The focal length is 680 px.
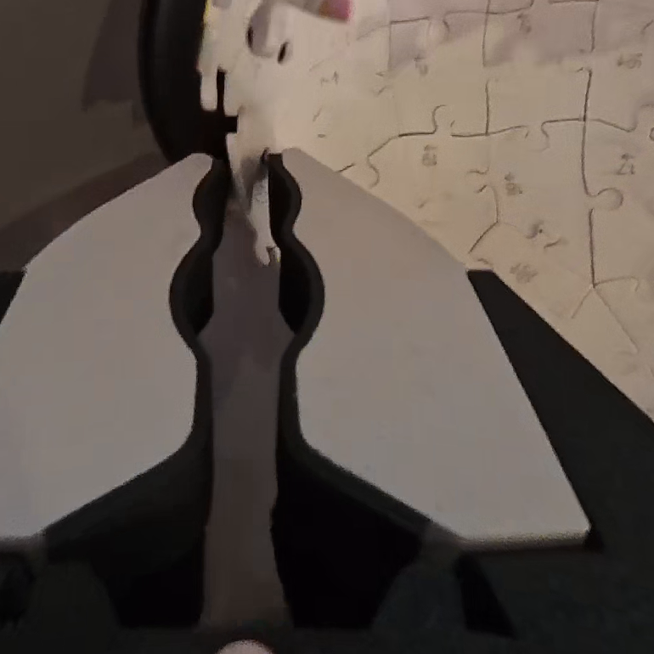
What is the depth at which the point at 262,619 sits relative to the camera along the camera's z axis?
10.46 inches

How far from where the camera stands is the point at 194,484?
74mm

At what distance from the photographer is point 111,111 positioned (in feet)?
0.41

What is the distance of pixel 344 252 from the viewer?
99 millimetres

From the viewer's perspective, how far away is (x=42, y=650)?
0.05 meters

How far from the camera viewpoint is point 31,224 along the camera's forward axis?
126 mm

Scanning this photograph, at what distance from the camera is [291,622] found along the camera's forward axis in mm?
281

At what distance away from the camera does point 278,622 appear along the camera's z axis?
276 millimetres

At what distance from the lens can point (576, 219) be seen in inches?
6.79
